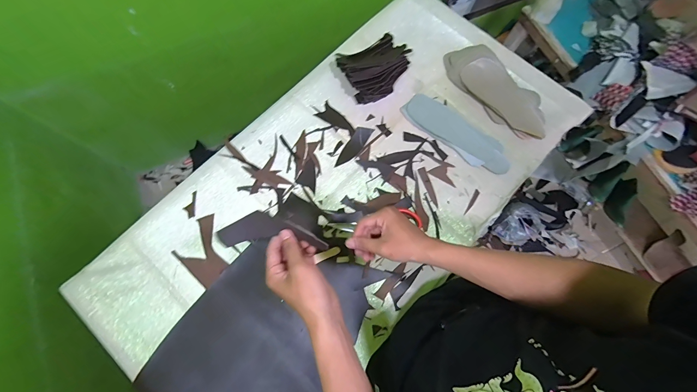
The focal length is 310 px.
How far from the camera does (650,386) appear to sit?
0.185 m

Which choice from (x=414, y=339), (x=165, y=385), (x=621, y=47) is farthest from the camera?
(x=621, y=47)

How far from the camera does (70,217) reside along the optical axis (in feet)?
3.132

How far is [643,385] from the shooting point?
0.617 feet

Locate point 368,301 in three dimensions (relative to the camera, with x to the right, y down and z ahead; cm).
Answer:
(4.4, 22.9, 66.9)

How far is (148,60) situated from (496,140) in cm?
105.1

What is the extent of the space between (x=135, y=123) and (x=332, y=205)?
940 millimetres

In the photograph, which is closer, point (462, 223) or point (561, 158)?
point (462, 223)

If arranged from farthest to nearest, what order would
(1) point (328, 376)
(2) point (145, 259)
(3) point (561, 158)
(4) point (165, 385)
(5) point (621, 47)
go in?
(3) point (561, 158)
(5) point (621, 47)
(2) point (145, 259)
(4) point (165, 385)
(1) point (328, 376)

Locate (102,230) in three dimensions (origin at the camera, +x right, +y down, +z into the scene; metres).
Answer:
(-0.851, 0.118, 1.063)

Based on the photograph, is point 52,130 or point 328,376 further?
point 52,130

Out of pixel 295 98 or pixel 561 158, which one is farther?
pixel 561 158

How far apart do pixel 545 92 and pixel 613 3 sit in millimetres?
534

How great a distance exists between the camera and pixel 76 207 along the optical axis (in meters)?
0.990

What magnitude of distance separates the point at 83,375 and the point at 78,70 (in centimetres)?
82.0

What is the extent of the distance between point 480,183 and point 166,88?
1078 millimetres

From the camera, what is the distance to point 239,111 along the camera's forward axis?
141.0 cm

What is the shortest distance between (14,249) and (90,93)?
0.498 meters

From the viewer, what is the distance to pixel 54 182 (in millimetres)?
940

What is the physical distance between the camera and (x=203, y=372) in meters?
0.612

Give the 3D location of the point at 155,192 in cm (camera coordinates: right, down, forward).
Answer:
(-87.3, -1.4, 138.9)

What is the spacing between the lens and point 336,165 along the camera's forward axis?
755mm

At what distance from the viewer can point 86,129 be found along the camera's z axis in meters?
1.079
